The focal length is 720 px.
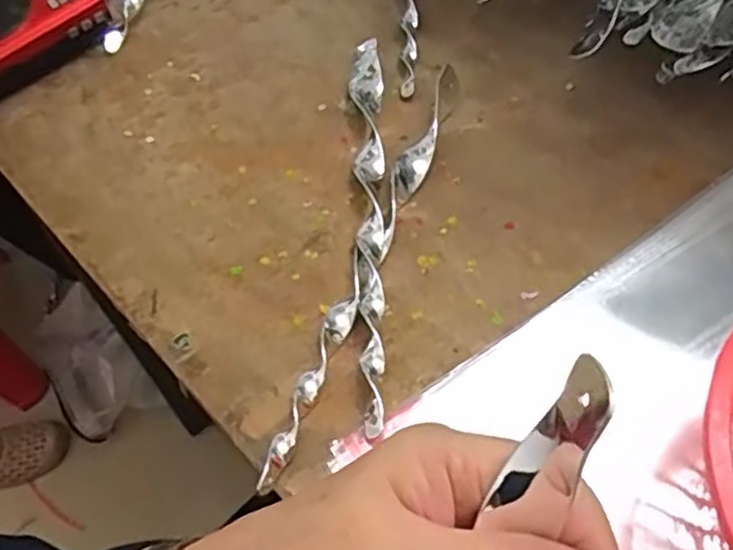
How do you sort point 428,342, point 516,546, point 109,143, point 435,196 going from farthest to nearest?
point 109,143
point 435,196
point 428,342
point 516,546

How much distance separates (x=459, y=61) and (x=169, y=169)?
0.211 meters

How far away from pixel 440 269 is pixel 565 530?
0.217 meters

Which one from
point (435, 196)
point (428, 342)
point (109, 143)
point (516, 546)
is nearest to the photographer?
point (516, 546)

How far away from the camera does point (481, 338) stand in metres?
0.375

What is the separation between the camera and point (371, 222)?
1.352ft

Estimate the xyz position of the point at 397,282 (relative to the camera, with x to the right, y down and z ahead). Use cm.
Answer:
(1.7, 0.4, 39.8)

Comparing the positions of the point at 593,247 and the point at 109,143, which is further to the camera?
the point at 109,143

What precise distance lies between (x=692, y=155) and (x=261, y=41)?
1.015 feet

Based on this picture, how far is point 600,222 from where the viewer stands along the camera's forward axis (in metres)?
0.411

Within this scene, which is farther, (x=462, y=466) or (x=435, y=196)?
(x=435, y=196)

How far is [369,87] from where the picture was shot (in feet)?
1.607

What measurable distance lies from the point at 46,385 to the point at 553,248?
3.412 ft

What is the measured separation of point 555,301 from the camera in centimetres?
37.6

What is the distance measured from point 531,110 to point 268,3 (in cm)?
23.2

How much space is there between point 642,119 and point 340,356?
24.9 cm

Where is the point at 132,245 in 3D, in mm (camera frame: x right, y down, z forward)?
(-139, -17, 426)

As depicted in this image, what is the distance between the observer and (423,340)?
378 mm

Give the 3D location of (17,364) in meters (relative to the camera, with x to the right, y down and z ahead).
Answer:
(-0.601, 0.155, 1.232)

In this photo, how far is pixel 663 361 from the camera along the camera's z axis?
14.64 inches

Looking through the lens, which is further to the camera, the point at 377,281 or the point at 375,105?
the point at 375,105

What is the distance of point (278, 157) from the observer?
464 millimetres

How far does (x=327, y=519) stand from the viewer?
20.5cm
